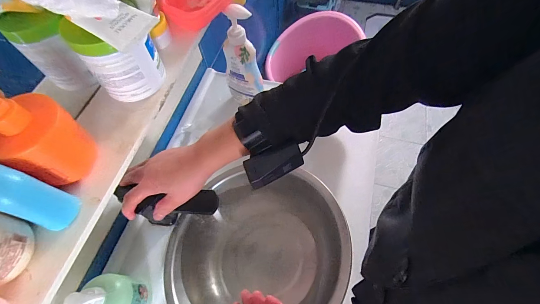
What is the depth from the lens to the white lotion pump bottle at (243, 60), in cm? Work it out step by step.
Edges: (231, 3), (248, 102)
Physical size across the line of sight ≈ 21.5 cm
Size in pixels = √((248 - 231)² + (102 - 3)²) = 100 px
Focal length ≈ 270 px
Distance = focal length × physical size / size in pixels = 270 × 21.5 / 100 = 58.0 cm
